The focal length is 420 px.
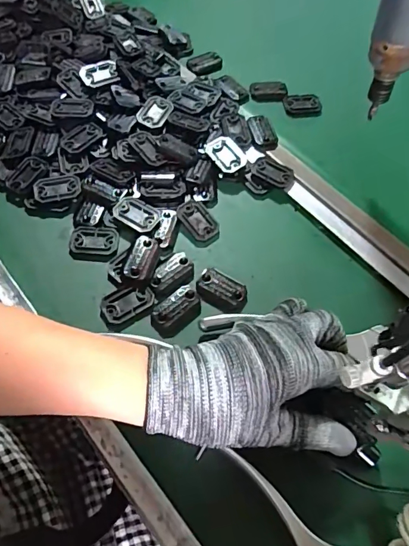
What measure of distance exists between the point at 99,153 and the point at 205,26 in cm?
51.1

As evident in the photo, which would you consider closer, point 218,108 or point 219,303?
point 219,303

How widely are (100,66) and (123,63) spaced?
0.082ft

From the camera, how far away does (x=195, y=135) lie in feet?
1.384

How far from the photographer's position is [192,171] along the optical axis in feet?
1.322

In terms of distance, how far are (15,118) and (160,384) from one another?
0.337 m

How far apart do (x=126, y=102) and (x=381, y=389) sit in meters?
0.356

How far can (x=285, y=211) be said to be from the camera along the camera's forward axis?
0.406 meters

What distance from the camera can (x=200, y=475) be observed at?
0.289 meters

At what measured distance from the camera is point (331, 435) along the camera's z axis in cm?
26.1

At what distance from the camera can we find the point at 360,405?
0.280 m

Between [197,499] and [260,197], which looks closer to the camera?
[197,499]

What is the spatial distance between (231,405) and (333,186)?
26.6 centimetres

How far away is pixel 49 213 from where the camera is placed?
0.387 m

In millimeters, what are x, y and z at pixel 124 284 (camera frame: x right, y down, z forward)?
(-67, 9, 352)

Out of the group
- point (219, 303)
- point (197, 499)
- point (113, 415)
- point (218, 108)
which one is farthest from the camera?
point (218, 108)

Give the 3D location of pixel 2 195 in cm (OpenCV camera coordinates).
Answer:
(-19.1, -7.4, 39.5)

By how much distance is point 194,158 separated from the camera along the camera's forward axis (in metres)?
0.410

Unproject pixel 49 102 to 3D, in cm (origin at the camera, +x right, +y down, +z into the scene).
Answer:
(-16.1, -17.8, 43.2)

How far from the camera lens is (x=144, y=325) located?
0.341m

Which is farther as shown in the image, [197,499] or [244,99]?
[244,99]

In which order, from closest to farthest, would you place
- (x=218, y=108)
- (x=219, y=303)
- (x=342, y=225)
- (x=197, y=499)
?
(x=197, y=499)
(x=219, y=303)
(x=342, y=225)
(x=218, y=108)

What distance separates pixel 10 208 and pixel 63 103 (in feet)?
0.410
